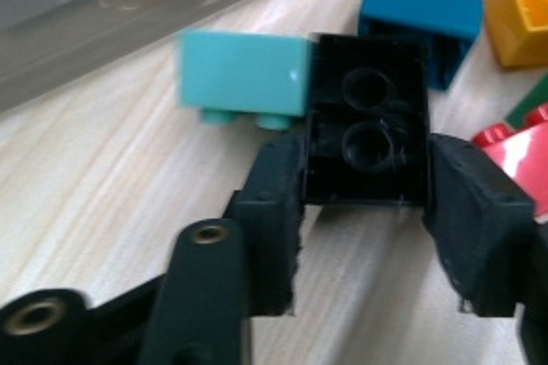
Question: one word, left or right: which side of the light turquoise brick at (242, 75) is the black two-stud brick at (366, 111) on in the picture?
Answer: right

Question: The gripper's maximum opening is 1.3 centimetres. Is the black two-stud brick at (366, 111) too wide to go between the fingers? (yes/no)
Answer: yes

